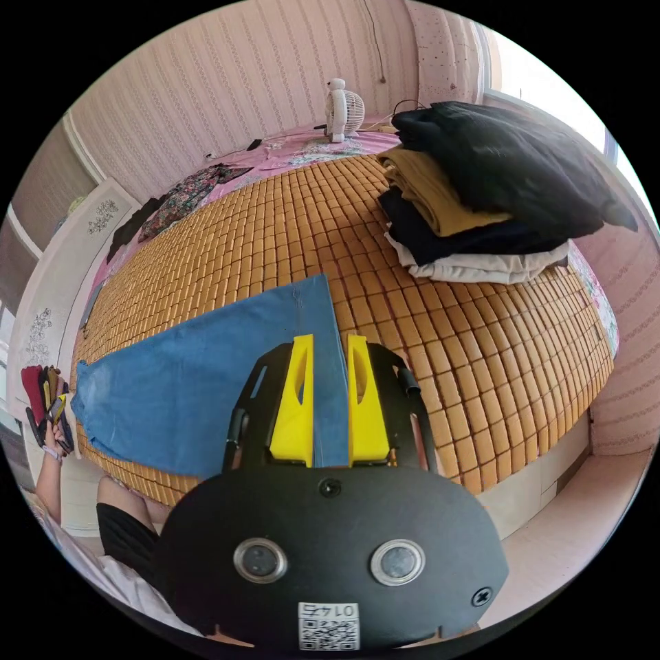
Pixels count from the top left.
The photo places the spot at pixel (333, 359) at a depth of 20 cm.
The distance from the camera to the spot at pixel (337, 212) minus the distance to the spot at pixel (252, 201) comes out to -8 cm.
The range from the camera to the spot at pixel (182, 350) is 24 cm.
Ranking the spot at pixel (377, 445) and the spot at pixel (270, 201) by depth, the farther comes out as the spot at pixel (270, 201).
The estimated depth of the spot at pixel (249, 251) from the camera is 30 cm.
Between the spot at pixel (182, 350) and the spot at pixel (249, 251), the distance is 20 cm.
